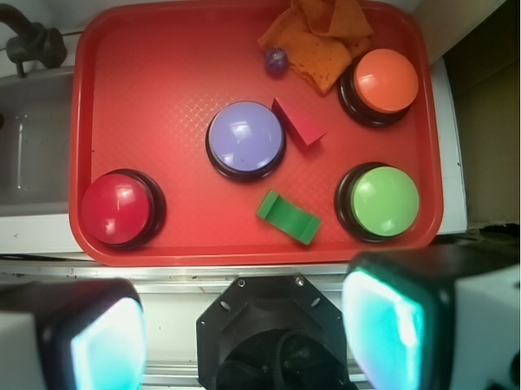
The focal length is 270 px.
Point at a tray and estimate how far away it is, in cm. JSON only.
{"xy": [147, 97], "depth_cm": 30.1}
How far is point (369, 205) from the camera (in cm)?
26.4
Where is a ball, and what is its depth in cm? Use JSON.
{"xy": [278, 61], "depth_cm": 28.5}
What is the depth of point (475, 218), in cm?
29.6
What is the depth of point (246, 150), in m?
0.269
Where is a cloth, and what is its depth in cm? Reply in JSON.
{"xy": [322, 40], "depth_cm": 28.9}
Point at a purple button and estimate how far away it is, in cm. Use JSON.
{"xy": [244, 140], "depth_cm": 26.8}
